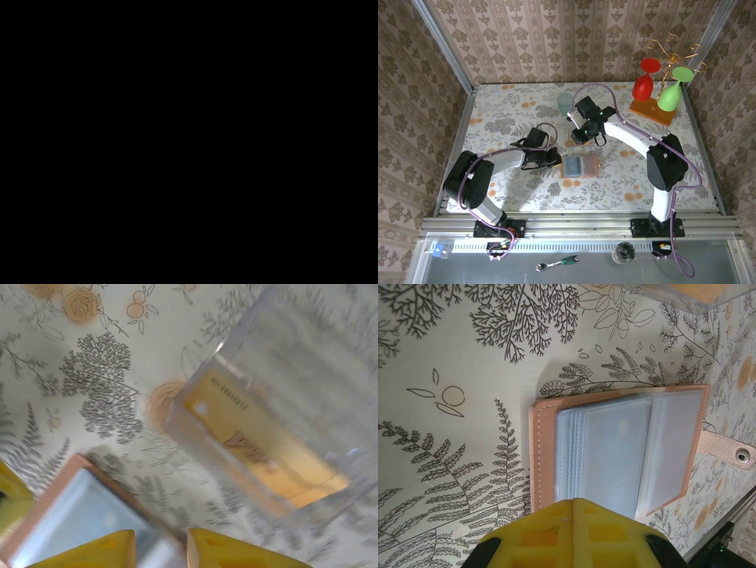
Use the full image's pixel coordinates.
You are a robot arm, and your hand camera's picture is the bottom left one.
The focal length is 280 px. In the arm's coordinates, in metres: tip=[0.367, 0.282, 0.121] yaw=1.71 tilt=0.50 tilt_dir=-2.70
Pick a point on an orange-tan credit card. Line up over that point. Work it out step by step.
Orange-tan credit card: pixel (271, 461)
Spot straight below the gripper: (184, 491)
Gap right in the picture ~ 0.053 m
Gap up in the picture ~ 0.022 m
Picture right, in the arm's axes = (cos(yaw), sin(yaw)) = (cos(1.71), sin(1.71)) = (-0.139, 0.990)
Picture up, in the arm's axes = (-sin(yaw), cos(yaw)) = (-0.990, -0.139)
Move = gap right * picture right + gap up * picture up = 0.053 * (-0.139, 0.990) + 0.022 * (-0.990, -0.139) = (-0.029, 0.049) m
Goal = tip + move = (0.367, 0.282) + (-0.029, 0.049) = (0.338, 0.331) m
Distance to move = sqrt((-0.029)**2 + 0.049**2) = 0.057 m
Lined up before the move (within 0.02 m)? 0.057 >= 0.02, so no
